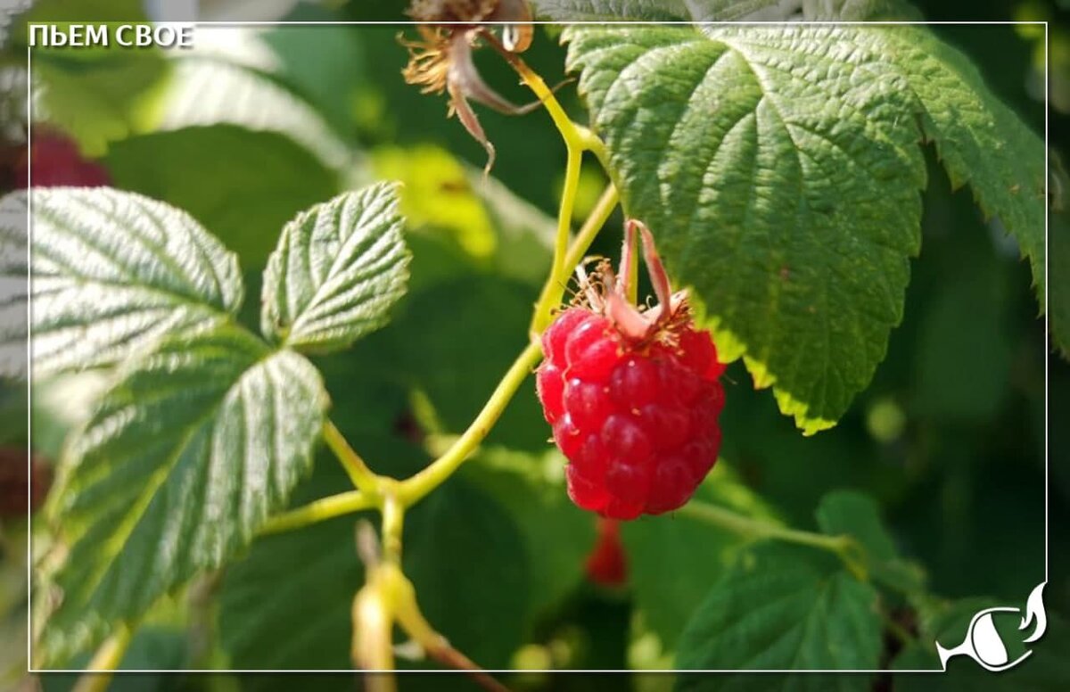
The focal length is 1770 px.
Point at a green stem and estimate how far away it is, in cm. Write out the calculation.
Location: (777, 532)
Endpoints: (680, 507), (862, 558)
Apparent size = √((862 − 680)² + (558 − 507)²) = 189 px
True size ≈ 2.5 cm
Distance = focal length × true size / apparent size = 1770 × 2.5 / 189 = 23.4 cm
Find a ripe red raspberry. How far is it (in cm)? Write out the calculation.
Location: (630, 395)
Endpoints: (628, 224), (638, 514)
Apparent size = √((638 − 628)² + (514 − 224)²) = 290 px
True size ≈ 3.1 cm
Distance = focal length × true size / apparent size = 1770 × 3.1 / 290 = 18.9 cm
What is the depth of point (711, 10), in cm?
20.5
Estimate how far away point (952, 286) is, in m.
0.289
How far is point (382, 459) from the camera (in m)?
0.252
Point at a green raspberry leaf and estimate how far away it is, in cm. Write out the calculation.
Location: (799, 178)
Endpoints: (568, 63), (1040, 282)
Apparent size = √((1040 − 568)² + (282 − 63)²) = 520 px
True size ≈ 5.4 cm
Distance = focal length × true size / apparent size = 1770 × 5.4 / 520 = 18.4 cm
